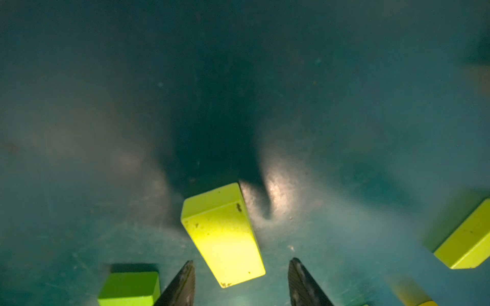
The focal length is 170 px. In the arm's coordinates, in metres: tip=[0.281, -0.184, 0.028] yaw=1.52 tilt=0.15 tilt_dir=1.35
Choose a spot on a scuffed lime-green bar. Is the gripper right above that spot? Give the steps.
Scuffed lime-green bar: pixel (224, 236)
Going straight down, the gripper lands at: (238, 257)
Error right in the picture ≈ -0.008 m
Error up in the picture ≈ 0.017 m
Picture right, in the arm's axes = (cos(yaw), sin(yaw)) = (cos(1.52), sin(1.52)) = (0.051, 0.999)
Picture up, in the arm's axes = (-sin(yaw), cos(yaw)) = (-0.999, 0.051)
Move = error right * picture right + error up * picture up = -0.008 * (0.051, 0.999) + 0.017 * (-0.999, 0.051) = (-0.017, -0.007) m
Target = tip + move = (0.281, -0.184) + (-0.017, -0.007) = (0.264, -0.191) m
Length of the move = sqrt((-0.017)^2 + (-0.007)^2) = 0.018 m
Lined up (within 0.02 m)? 0.018 < 0.02, so yes
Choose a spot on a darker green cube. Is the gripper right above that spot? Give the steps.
Darker green cube: pixel (129, 287)
Going straight down, the gripper lands at: (238, 257)
Error right in the picture ≈ -0.067 m
Error up in the picture ≈ -0.022 m
Picture right, in the arm's axes = (cos(yaw), sin(yaw)) = (cos(1.52), sin(1.52)) = (0.051, 0.999)
Picture up, in the arm's axes = (-sin(yaw), cos(yaw)) = (-0.999, 0.051)
Move = error right * picture right + error up * picture up = -0.067 * (0.051, 0.999) + (-0.022) * (-0.999, 0.051) = (0.019, -0.068) m
Target = tip + move = (0.281, -0.184) + (0.019, -0.068) = (0.300, -0.252) m
Length of the move = sqrt(0.019^2 + (-0.068)^2) = 0.071 m
Lined up (within 0.02 m)? 0.071 >= 0.02, so no
